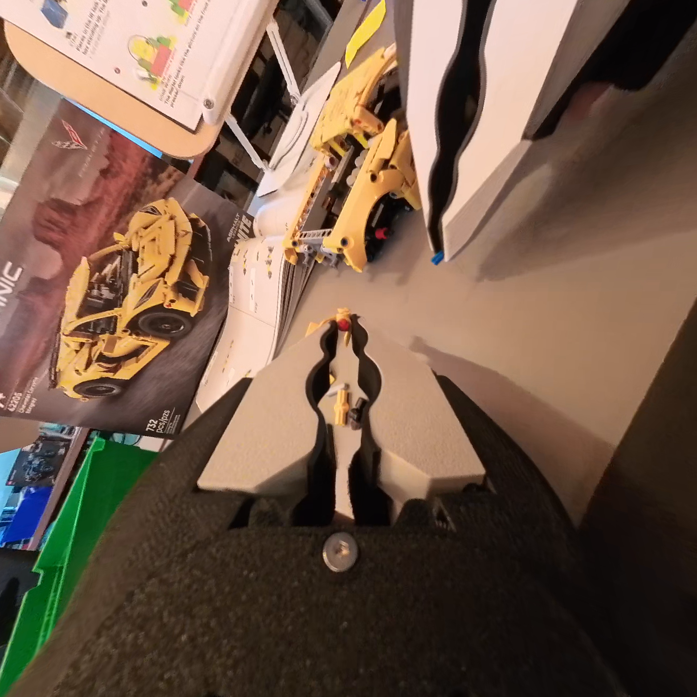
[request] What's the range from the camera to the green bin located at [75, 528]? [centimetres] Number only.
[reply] 26.4
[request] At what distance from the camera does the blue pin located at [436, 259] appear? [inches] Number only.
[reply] 6.3
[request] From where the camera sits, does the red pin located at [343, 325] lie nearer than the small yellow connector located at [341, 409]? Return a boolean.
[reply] true
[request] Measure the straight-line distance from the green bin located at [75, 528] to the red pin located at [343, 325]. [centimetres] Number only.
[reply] 32.3
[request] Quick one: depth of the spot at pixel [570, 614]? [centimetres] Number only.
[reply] 4.3
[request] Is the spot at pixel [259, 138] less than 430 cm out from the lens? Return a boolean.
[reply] true
